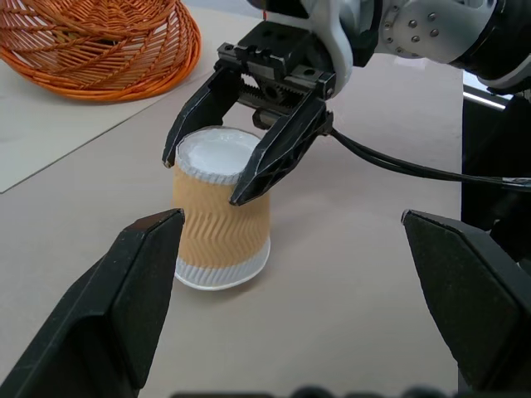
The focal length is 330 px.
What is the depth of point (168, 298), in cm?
8.7
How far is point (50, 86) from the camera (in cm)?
38.7
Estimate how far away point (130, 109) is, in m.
0.41
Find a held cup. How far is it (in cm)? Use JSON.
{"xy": [220, 215], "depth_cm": 18.8}
